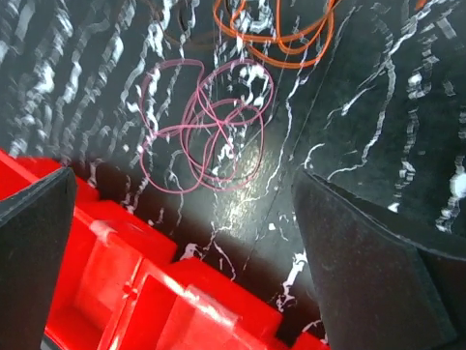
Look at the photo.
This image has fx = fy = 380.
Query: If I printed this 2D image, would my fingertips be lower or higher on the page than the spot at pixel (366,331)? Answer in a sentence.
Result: The fingertips are higher in the 2D image.
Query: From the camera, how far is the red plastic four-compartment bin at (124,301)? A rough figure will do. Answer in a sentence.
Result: The camera is separated from the red plastic four-compartment bin by 0.33 m.
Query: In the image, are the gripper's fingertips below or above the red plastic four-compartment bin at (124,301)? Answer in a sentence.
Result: The gripper's fingertips appear above the red plastic four-compartment bin at (124,301) in the image.
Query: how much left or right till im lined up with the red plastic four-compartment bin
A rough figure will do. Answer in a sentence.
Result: The left-right offset of the red plastic four-compartment bin with respect to the end effector is 0.05 m left.
